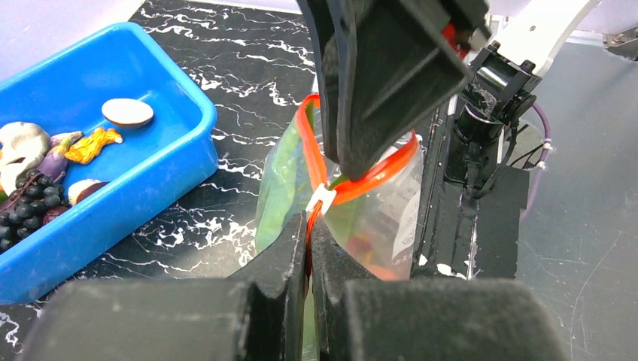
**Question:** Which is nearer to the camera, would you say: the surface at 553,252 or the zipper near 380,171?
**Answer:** zipper near 380,171

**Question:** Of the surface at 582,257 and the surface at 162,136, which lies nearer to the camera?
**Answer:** surface at 582,257

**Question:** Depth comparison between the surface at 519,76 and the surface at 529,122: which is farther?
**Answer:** surface at 529,122

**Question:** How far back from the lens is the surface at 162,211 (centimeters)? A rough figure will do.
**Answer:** 49

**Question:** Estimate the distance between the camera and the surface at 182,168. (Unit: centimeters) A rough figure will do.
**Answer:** 44

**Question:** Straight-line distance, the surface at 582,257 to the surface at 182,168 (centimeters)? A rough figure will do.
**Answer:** 54

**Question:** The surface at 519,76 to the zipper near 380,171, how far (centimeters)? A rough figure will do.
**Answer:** 30

